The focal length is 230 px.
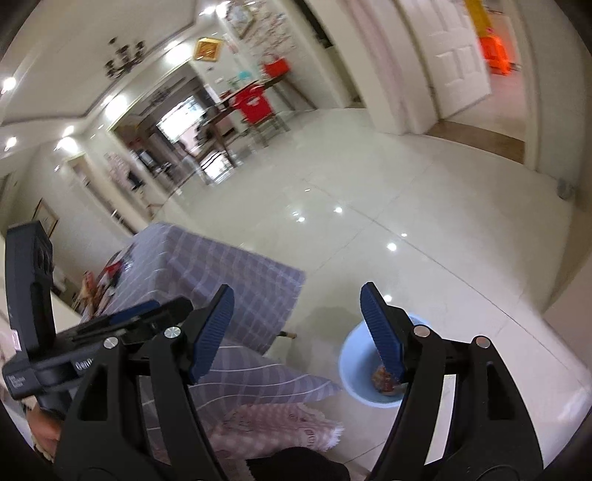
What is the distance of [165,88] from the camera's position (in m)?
3.77

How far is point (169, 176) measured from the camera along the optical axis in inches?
171.71

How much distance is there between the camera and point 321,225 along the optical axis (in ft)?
4.24

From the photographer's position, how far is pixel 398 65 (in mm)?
1059

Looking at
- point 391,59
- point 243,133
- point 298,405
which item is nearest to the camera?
point 298,405

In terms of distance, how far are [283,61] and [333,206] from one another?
2.50 m

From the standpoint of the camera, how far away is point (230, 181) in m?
2.63

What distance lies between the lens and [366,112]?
206.1 cm

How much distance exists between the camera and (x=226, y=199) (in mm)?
2302

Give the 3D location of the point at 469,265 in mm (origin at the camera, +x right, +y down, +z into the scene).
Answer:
(665, 142, 696)

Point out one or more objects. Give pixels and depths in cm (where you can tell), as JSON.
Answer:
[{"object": "bin", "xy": [357, 365], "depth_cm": 56.1}, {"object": "pink cloth", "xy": [281, 426]}]

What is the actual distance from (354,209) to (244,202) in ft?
3.70

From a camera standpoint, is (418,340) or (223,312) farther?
(223,312)

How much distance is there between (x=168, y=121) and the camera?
13.727ft

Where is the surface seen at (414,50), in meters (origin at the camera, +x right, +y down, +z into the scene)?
(0.777, -1.197, 1.026)

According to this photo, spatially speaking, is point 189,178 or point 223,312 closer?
point 223,312

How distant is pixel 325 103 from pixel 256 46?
5.086 ft

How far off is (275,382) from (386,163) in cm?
138.5
